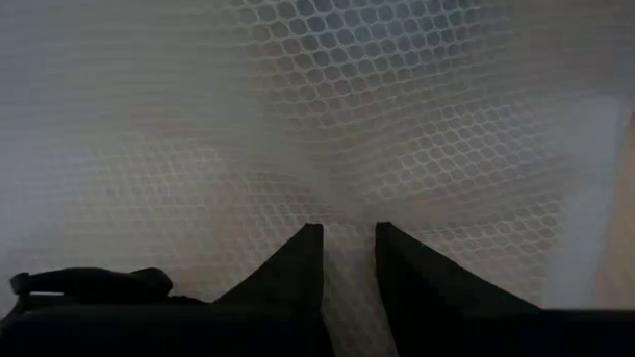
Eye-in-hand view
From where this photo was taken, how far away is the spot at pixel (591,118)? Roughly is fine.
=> About 12 cm
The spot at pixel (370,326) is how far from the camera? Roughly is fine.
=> About 10 cm
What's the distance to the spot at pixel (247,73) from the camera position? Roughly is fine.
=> About 12 cm
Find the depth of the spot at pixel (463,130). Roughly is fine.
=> About 12 cm
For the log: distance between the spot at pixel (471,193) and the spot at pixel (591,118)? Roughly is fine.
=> About 5 cm
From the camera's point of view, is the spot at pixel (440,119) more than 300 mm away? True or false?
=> False
